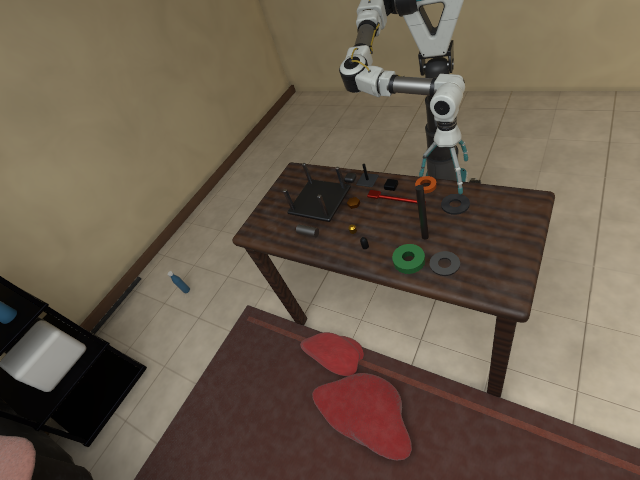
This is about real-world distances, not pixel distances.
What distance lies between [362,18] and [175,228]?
7.769 ft

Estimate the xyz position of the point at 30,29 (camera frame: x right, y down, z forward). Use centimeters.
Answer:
(-164.3, -119.4, 214.4)

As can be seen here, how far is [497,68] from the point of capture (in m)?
3.052

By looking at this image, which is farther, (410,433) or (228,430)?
(228,430)

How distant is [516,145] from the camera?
8.929ft

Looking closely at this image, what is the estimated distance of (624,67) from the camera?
265.9 cm

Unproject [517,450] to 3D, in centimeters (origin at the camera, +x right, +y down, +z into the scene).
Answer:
(81.9, 87.2, 156.6)

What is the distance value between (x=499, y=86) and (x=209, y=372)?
311.7cm

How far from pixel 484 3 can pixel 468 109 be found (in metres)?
0.748

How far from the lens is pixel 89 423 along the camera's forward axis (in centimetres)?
219.6

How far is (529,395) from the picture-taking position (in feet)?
5.578

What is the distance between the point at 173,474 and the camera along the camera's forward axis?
1895 millimetres

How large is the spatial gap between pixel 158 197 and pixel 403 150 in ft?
6.606

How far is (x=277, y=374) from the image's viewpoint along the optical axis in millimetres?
2082

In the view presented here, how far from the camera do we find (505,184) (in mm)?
2519

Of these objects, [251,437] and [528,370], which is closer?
[528,370]

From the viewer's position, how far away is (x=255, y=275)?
262.5 centimetres

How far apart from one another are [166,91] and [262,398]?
2.373 m

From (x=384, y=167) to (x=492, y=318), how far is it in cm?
145.5

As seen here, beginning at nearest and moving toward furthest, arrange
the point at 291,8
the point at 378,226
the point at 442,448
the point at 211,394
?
the point at 378,226
the point at 442,448
the point at 211,394
the point at 291,8

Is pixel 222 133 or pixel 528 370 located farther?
pixel 222 133

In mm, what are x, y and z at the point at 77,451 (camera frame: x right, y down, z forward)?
(-1378, 1202, 2148)

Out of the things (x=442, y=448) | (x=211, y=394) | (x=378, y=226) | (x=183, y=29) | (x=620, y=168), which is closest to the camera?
(x=378, y=226)
